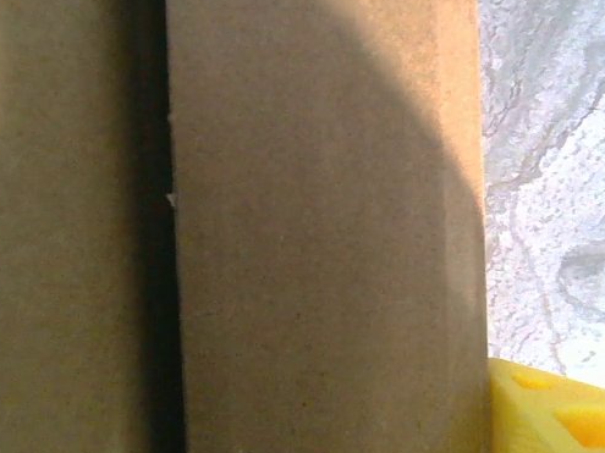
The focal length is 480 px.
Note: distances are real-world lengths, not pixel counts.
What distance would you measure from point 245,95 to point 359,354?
3.9 centimetres

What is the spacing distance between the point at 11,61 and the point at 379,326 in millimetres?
58

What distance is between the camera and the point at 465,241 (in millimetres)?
68

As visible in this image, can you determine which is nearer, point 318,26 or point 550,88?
point 318,26

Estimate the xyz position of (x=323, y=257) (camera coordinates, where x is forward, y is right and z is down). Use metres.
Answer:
(0.066, 0.003, 0.004)

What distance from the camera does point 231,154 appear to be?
2.56 inches

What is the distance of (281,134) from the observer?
0.064 metres

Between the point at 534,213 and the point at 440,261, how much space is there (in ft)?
0.530

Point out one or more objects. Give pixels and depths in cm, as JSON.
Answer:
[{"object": "box", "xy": [326, 219], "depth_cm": 6.5}]

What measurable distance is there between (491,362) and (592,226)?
14.8cm

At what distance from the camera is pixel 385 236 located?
6.6 cm

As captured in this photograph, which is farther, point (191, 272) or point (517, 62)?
point (517, 62)

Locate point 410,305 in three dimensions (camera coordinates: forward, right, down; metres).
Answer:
(0.067, 0.015, 0.011)

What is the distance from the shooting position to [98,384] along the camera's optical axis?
0.063m

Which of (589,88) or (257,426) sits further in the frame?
(589,88)

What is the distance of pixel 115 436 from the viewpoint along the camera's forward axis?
65 millimetres

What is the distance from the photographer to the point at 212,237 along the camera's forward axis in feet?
0.217

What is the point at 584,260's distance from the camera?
20.1cm
